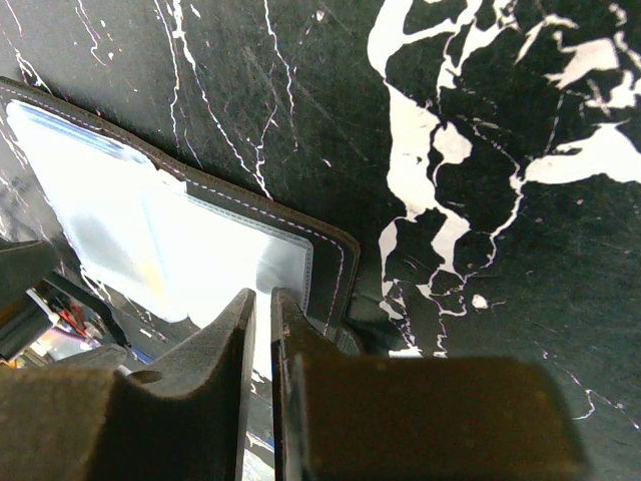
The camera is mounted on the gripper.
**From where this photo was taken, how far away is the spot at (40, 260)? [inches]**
Maybe 7.4 inches.

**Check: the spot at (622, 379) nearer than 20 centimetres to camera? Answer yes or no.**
Yes

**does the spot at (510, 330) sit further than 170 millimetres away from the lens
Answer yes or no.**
No

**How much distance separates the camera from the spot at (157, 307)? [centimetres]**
Approximately 20.7 centimetres.

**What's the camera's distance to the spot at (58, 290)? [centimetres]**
33.1 centimetres or so.

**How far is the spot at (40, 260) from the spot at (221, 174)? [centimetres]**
That's roughly 11.7 centimetres.

